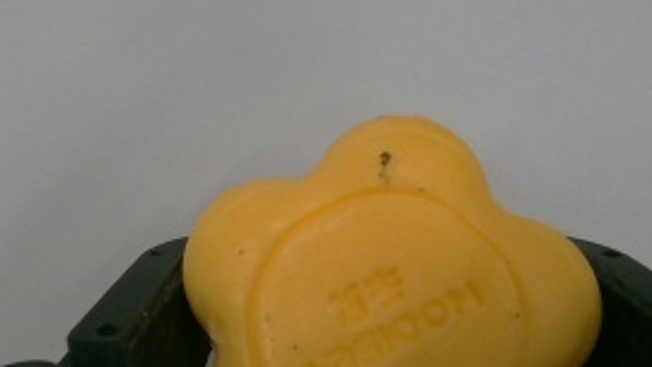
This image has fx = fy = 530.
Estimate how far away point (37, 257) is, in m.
0.125
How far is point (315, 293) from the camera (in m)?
0.069
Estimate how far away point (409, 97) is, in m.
0.135
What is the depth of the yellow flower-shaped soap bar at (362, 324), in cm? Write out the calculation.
Actual size ≈ 5.5 cm
Edge pixels: (204, 324), (597, 324)
Size in pixels = 597 - 204 = 393 px
Depth = focal length × actual size / size in pixels = 530 × 5.5 / 393 = 7.4 cm
